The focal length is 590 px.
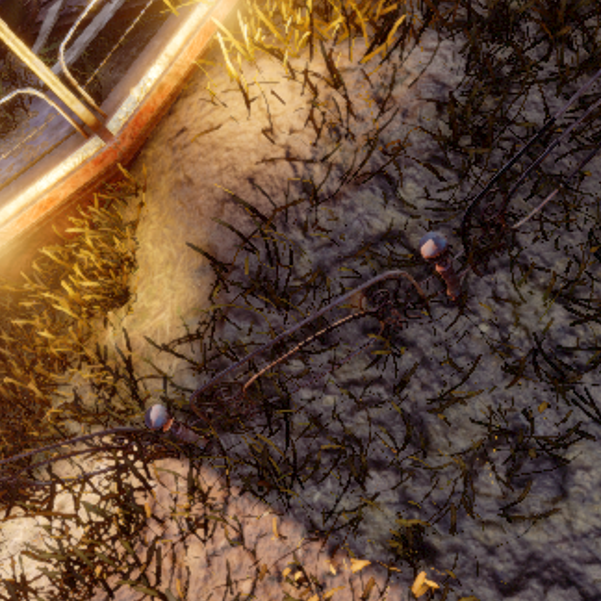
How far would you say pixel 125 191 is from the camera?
5450mm

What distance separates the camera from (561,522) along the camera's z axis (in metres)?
3.41

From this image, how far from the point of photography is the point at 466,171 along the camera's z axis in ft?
13.4

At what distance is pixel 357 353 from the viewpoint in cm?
400

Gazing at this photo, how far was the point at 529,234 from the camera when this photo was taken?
4065 mm

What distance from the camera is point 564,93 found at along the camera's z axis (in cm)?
412

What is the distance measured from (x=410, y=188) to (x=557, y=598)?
2.58 meters

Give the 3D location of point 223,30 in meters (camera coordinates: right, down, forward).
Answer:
(-0.66, -2.28, 4.96)

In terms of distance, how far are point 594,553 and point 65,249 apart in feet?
15.7

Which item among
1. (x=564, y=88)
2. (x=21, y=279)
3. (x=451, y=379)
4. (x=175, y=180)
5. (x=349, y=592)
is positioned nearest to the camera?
(x=349, y=592)

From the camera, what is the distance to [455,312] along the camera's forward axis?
397 cm

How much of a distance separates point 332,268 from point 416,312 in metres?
0.64

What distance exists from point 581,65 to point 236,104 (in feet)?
8.35

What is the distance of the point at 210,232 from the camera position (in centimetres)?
470

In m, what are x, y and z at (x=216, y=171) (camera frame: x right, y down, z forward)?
(-0.70, -1.05, 4.75)

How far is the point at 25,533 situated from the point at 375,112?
13.7 ft

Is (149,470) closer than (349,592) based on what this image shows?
No

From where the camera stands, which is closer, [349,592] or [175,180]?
[349,592]

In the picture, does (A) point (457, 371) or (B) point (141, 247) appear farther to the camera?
(B) point (141, 247)

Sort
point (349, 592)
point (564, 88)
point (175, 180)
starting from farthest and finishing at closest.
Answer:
point (175, 180), point (564, 88), point (349, 592)

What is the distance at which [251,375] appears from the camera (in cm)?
384

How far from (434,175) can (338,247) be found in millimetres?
835

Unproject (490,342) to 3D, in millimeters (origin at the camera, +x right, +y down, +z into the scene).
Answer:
(1174, 258, 3816)
